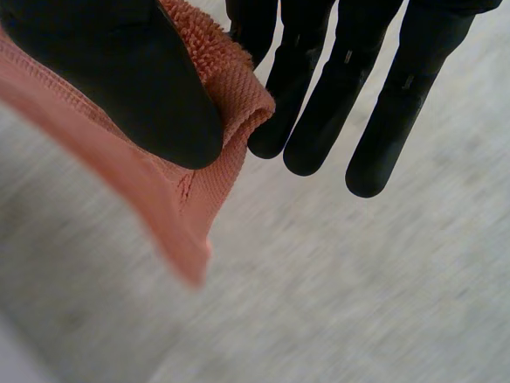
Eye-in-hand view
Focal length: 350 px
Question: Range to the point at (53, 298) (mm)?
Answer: 491 mm

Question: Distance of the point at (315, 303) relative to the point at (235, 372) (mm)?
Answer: 142 mm

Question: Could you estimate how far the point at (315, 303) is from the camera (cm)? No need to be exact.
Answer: 48 cm

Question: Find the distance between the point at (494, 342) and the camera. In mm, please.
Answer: 462 mm

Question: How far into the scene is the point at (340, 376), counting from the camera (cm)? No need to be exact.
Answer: 46 cm

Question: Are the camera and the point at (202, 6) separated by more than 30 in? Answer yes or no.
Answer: No

